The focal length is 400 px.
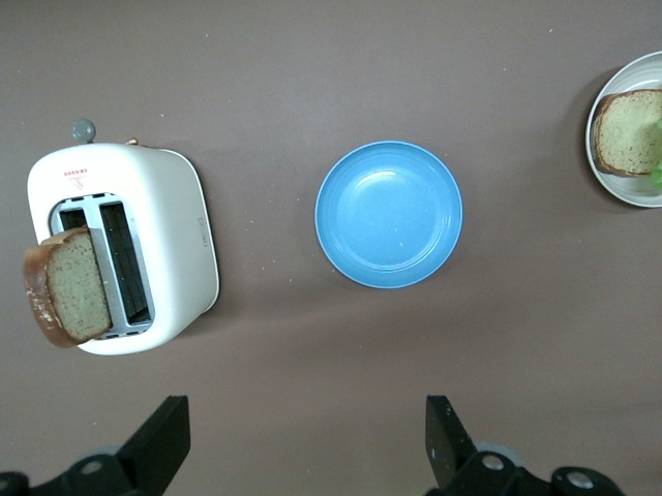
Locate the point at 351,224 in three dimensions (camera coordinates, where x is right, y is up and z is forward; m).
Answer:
(0.023, 0.039, 0.558)

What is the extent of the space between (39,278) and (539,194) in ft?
1.938

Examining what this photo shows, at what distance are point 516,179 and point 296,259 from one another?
328mm

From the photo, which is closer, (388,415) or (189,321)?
(189,321)

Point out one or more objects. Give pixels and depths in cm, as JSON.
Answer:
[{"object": "glossy toaster", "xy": [154, 222], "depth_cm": 40.8}]

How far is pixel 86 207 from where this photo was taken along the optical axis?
403mm

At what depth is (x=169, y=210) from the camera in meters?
0.432

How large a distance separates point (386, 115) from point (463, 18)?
15.9 centimetres

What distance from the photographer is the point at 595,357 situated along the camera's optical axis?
595 millimetres

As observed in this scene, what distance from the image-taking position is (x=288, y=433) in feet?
2.023

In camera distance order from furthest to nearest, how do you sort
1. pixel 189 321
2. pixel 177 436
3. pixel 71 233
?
pixel 189 321 → pixel 71 233 → pixel 177 436

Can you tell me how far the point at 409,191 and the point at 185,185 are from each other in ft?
0.955

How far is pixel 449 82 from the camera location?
0.535 metres

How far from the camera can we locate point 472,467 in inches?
4.05

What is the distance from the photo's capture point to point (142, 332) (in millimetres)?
424

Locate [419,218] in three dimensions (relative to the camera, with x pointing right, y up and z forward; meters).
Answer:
(0.118, 0.047, 0.556)

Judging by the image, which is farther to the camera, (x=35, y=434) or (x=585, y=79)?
(x=35, y=434)

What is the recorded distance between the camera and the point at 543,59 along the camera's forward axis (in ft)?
1.740
